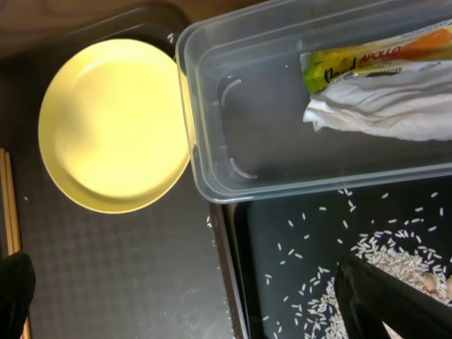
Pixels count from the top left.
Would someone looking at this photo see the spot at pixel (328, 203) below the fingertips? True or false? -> False.
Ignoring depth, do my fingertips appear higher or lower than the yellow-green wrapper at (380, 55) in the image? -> Lower.
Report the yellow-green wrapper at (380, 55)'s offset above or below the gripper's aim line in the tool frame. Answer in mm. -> up: 52
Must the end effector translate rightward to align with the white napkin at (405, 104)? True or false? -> True.
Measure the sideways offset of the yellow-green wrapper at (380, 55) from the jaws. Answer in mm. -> right: 170
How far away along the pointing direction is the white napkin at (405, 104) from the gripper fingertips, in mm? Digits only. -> 181
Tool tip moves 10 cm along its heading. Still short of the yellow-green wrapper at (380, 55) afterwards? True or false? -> True.
